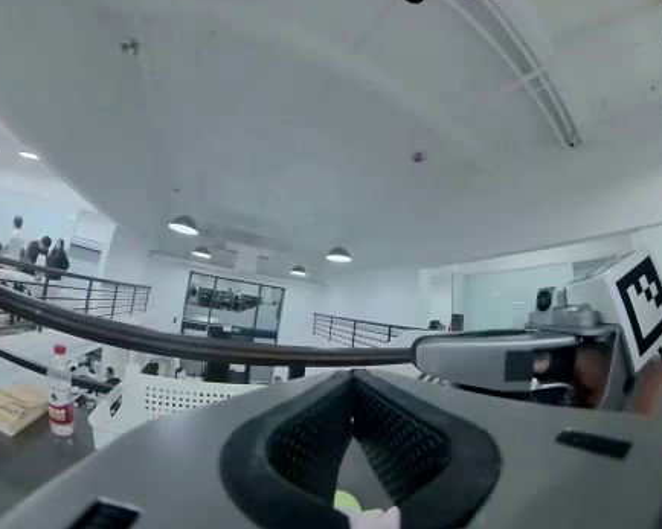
Find the depth of the spot at pixel (228, 227). In feet, please. Just the number.
Answer:
18.7
How far is the spot at pixel (395, 133) located from the spot at pixel (228, 227) (feet)? Just the number.
Answer:
15.5
Along the viewing direction, how far away is the spot at pixel (426, 217) (feet)? Just the number.
Answer:
12.7
Estimate the camera's range to the spot at pixel (530, 269). In feet, please. Just the number.
Answer:
11.7
